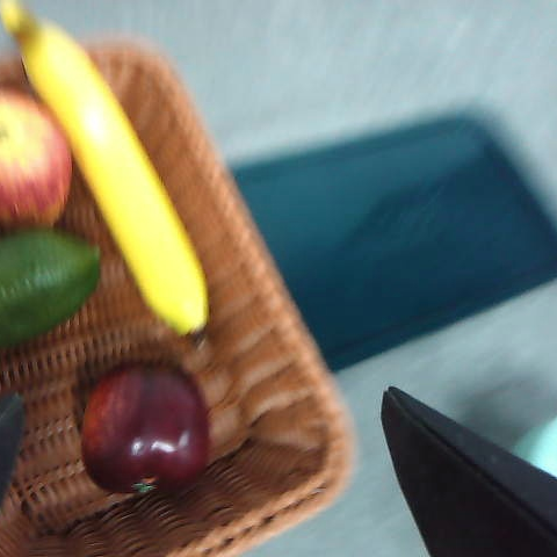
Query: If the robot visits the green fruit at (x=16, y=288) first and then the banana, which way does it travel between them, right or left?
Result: Right
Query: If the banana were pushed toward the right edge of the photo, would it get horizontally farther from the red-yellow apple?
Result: Yes
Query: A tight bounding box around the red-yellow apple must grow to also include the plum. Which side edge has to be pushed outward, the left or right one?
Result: Right
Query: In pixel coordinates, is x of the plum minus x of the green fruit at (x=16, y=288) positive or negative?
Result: Positive
